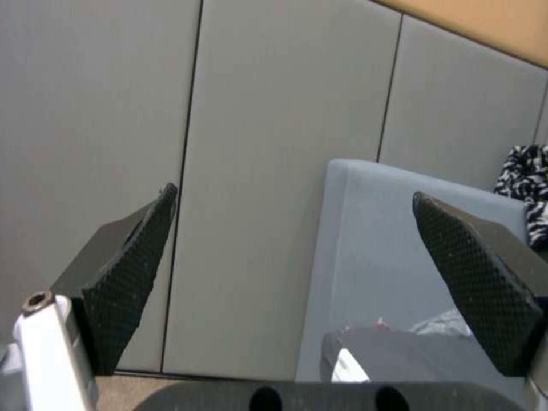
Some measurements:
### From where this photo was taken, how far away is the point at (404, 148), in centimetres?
83.8

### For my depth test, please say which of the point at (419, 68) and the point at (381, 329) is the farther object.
point at (419, 68)

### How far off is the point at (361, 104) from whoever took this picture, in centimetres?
79.7

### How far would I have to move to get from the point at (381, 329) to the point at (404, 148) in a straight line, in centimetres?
43.8

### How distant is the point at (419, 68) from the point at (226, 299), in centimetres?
75.9

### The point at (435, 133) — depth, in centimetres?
85.1

